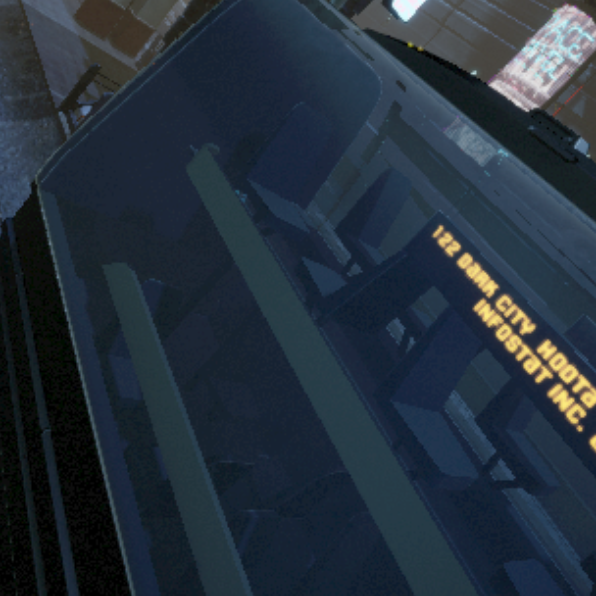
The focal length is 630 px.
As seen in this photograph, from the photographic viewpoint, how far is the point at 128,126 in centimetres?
520

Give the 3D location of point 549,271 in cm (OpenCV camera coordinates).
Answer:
(805, -99, 2015)

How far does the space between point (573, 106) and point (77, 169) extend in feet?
65.4

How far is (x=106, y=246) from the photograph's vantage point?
20.4 ft

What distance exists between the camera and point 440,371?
3411 millimetres

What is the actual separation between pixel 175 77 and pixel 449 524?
3838mm

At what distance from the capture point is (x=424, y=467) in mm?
3120

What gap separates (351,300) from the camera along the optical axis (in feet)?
11.8

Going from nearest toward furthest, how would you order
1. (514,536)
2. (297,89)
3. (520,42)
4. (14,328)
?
(514,536) → (14,328) → (297,89) → (520,42)

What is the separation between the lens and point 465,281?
279 centimetres

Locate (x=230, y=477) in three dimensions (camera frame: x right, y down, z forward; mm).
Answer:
(-435, 1103, 4323)

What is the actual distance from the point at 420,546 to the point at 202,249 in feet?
14.6

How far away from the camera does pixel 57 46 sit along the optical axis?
15.3 m

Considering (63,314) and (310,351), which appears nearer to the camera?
(310,351)

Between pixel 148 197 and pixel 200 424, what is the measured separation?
2130 millimetres

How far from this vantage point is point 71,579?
370 cm

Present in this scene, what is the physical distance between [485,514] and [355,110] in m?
3.84

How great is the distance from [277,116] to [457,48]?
71.5 ft

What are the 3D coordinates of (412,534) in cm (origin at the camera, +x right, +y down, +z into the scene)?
(47, 92, 276)

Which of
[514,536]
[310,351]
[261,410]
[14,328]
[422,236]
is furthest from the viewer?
[261,410]

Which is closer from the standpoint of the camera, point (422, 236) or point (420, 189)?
point (422, 236)

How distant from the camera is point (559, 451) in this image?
63.0 ft

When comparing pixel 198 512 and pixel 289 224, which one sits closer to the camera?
pixel 198 512
